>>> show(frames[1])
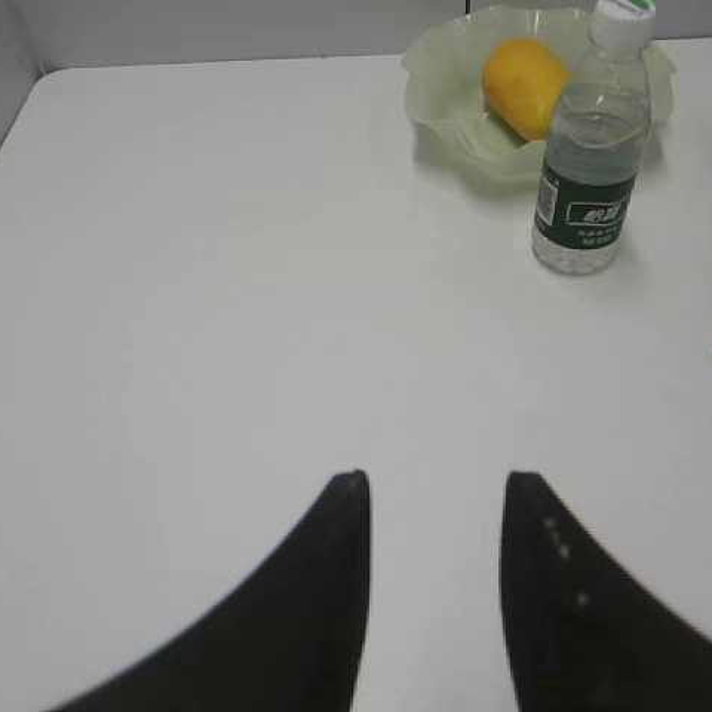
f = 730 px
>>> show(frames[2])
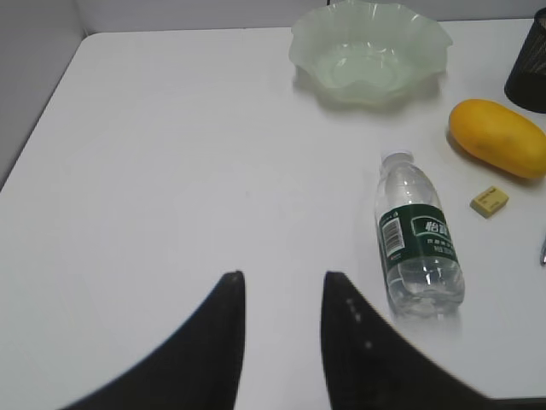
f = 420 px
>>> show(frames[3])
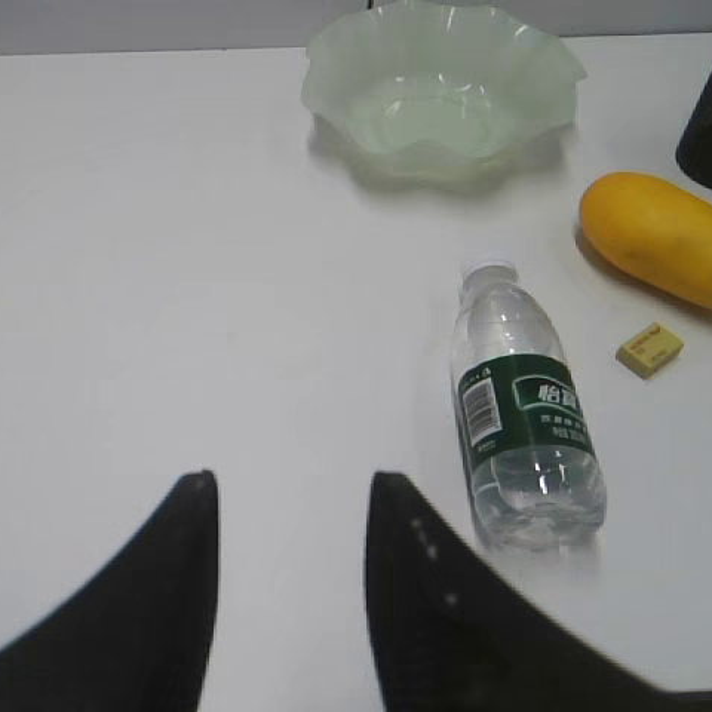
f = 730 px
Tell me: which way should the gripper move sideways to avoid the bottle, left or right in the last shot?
Left.
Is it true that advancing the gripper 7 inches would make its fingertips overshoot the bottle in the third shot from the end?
Nope.
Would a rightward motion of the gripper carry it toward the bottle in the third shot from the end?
Yep.
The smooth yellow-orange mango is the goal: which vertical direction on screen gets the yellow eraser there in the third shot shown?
Up.
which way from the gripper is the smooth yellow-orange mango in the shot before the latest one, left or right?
Right.
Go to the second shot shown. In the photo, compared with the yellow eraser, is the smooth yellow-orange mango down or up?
Up.
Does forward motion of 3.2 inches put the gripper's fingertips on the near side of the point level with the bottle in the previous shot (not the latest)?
Yep.
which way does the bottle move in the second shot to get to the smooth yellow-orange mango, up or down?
Up.
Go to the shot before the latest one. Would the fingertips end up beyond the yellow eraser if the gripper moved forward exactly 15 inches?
Yep.
